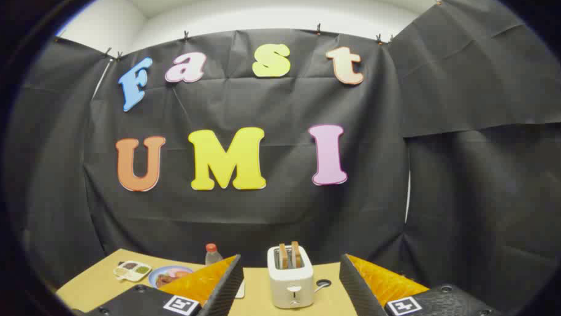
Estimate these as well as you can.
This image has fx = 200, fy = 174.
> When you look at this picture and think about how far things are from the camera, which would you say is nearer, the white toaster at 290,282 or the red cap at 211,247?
The white toaster.
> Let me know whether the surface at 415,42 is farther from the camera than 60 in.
No.
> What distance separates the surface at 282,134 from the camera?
~90 cm.
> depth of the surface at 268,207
~85 cm.
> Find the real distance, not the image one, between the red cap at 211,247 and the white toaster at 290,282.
~25 cm.
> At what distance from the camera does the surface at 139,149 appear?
~83 cm.
